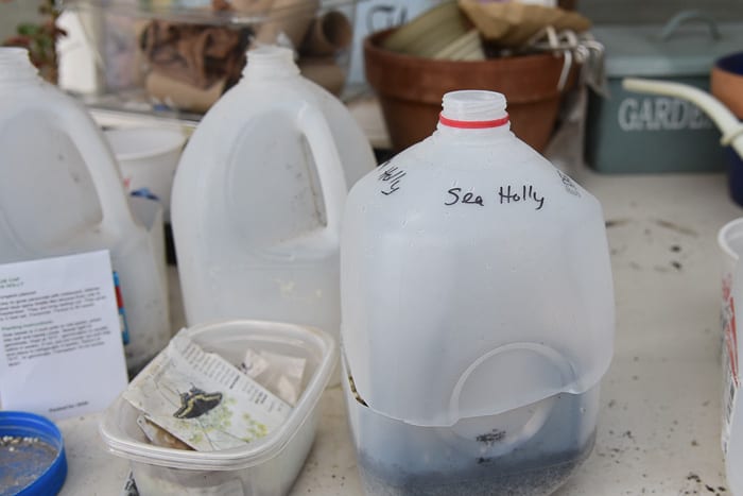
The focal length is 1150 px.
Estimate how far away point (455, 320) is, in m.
0.72
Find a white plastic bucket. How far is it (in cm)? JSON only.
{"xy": [148, 160], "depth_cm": 109.3}
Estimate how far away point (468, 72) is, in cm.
115.5
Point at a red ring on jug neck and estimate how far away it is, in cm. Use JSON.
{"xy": [473, 123], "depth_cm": 73.4}
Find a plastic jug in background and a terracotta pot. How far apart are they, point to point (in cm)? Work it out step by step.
Plastic jug in background: at (266, 198), depth ~ 88.6 cm
Terracotta pot: at (441, 77), depth ~ 116.2 cm
Offset in the image plane ~ 20.2 cm
Depth offset = 116.2 - 88.6 = 27.6 cm
Straight-line distance = sqrt(offset in the image plane**2 + depth offset**2) = sqrt(20.2**2 + 27.6**2) = 34.2 cm
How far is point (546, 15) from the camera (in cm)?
117.8
